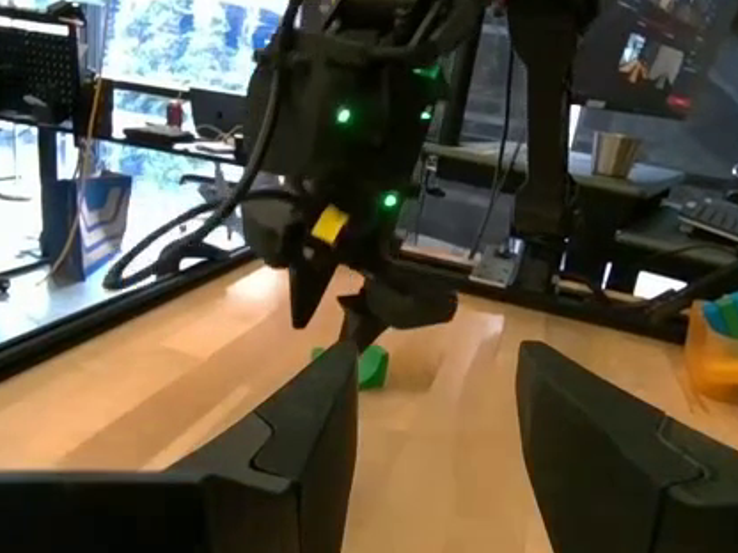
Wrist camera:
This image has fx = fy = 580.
Operator: What's the distance to the surface at [206, 73] from the camera position? Report lengths in meters. Roughly is fine.
Robot: approximately 3.5 m
Operator: how far the surface at [481, 479] from the surface at [151, 73]
Report lengths in meters. Roughly is fine.
Robot: approximately 3.8 m
Operator: Compute the depth of the surface at [157, 146] in camera coordinates. Report lengths in meters. Roughly is fine.
Robot: approximately 2.4 m
Operator: How far into the scene is the surface at [481, 479], counting from the camera? Report lengths in meters. Roughly is fine.
Robot: approximately 0.4 m
Operator: Find the depth of the surface at [144, 39]. Report lengths in meters. Roughly is fine.
Robot: approximately 3.5 m
Operator: Depth check: which is nearer the camera, the surface at [476, 426] or the surface at [151, 73]?
Robot: the surface at [476, 426]
Operator: Give the 3D distance separating the surface at [206, 73] and the surface at [476, 426]. Report lengths in meters. Roughly is fine.
Robot: approximately 3.6 m
Operator: How far back from the lens is the surface at [325, 305]? Report lengths in meters. Roughly is fine.
Robot: approximately 0.7 m
